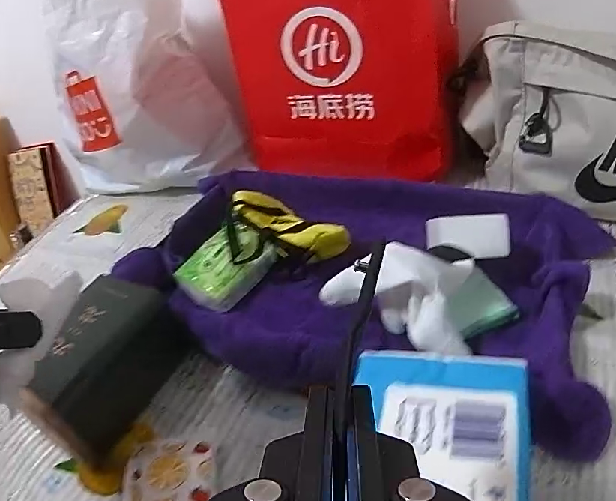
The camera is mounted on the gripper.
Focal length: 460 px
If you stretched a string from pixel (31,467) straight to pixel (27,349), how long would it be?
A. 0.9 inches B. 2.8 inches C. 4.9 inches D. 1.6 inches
C. 4.9 inches
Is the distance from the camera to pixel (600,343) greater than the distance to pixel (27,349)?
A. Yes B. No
A. Yes
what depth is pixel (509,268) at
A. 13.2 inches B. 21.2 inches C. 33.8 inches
A. 13.2 inches
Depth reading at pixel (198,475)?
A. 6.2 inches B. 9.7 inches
B. 9.7 inches
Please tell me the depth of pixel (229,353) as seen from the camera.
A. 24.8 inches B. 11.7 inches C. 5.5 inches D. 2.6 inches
B. 11.7 inches
